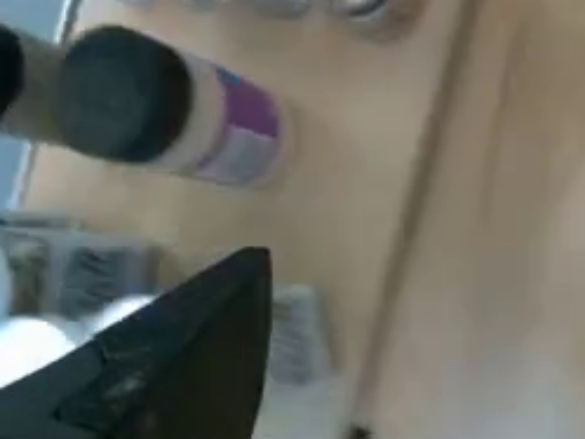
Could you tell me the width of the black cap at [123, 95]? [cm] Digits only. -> 4.4
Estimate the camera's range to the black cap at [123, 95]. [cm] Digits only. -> 24.5
